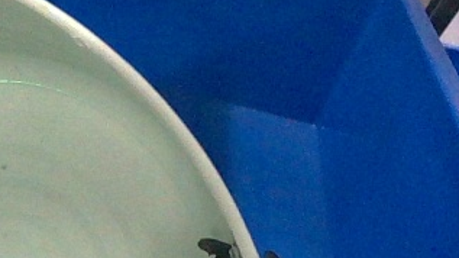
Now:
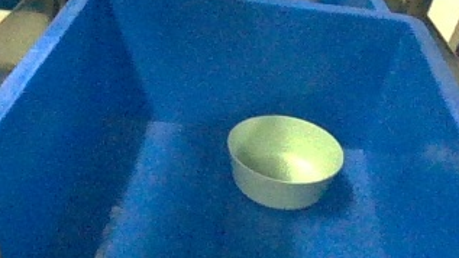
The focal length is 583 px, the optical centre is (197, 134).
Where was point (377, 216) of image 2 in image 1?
[326, 205]
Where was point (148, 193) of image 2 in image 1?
hidden
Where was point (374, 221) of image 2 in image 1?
[322, 210]
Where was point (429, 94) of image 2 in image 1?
[412, 66]
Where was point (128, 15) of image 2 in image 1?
out of view
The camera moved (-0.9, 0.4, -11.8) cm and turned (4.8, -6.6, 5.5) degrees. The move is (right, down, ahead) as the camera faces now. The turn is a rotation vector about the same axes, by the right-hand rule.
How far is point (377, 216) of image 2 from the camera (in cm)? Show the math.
In image 1: (326, 205)
Lens distortion: small
Corrected for the turn = (326, 205) rotated by (-4.8, 6.6, -5.5) degrees = (410, 242)
Disparity in x = 410 − 377 = 33 px
Pixels from centre = 410 − 197 = 213 px
Depth = (focal length × move right − pixels from centre × move ahead) ÷ disparity = (583 × (-0.9) − 213 × (-11.8)) ÷ 33 = (-524.7 − (-2513.4)) ÷ 33 = 1988.7 ÷ 33 = 60.3 cm
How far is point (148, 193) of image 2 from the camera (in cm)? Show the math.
In image 1: hidden, so can't triangulate
Depth by eye ≈ 60.1 cm
